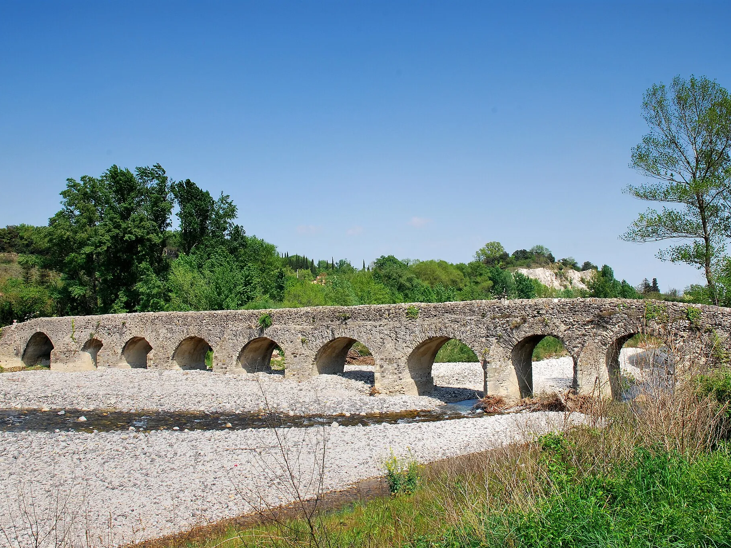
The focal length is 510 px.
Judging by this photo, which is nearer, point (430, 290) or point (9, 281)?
point (9, 281)

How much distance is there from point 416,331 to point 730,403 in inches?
440

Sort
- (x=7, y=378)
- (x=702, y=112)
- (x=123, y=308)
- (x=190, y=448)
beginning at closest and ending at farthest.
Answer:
(x=190, y=448) < (x=702, y=112) < (x=7, y=378) < (x=123, y=308)

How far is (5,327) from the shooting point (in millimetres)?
36339

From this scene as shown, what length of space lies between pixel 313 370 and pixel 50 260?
29062 millimetres

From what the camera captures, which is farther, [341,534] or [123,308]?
[123,308]

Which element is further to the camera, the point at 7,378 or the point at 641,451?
the point at 7,378

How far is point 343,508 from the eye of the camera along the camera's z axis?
344 inches

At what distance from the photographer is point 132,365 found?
30780 mm

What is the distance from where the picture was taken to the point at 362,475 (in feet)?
35.9

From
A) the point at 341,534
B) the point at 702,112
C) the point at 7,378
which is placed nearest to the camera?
the point at 341,534

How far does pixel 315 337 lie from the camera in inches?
872

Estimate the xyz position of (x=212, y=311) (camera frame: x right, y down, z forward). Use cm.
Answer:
(-774, 193, 2573)

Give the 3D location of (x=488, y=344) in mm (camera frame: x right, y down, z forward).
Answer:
(4211, 2422, 17422)

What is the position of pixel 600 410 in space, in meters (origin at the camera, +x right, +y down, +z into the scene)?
(3.49, 2.03, 7.60)

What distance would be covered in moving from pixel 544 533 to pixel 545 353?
113 feet

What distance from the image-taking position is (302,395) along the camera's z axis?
20.2 m

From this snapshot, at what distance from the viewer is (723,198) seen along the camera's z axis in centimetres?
2102

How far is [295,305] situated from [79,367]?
48.6 ft

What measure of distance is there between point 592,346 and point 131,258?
34.2 metres

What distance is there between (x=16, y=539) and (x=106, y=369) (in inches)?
982

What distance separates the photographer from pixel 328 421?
1641 cm

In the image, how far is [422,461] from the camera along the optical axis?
11647 millimetres
